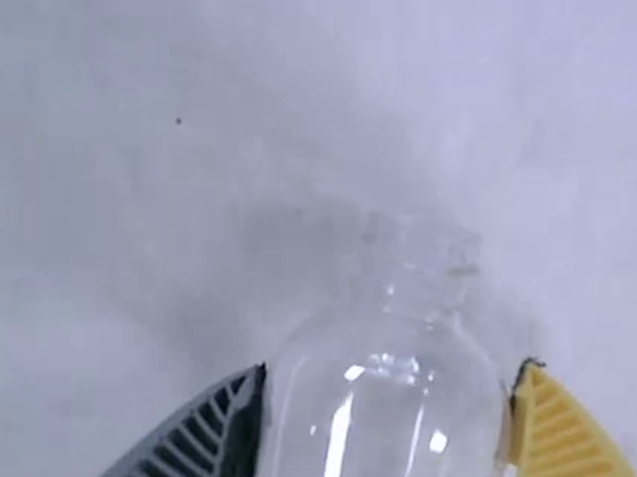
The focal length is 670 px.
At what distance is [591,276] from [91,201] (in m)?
0.098

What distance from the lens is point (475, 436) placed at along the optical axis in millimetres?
126

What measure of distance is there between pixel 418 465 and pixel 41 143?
0.094 m

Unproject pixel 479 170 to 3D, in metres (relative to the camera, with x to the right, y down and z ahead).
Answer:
(0.031, -0.013, 0.130)

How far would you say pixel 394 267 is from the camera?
0.427 feet

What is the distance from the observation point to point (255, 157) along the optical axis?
130 millimetres

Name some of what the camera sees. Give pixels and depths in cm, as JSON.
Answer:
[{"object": "topless bottle", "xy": [372, 473], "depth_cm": 12.6}]

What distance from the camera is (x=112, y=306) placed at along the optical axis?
0.133m

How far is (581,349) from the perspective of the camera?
0.436 feet

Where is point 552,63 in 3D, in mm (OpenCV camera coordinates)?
(44, -33, 128)

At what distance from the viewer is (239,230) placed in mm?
131

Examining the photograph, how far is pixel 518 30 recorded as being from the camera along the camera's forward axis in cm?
12.8

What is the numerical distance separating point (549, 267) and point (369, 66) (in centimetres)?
5.2

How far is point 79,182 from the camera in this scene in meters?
0.130

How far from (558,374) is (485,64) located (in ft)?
0.206
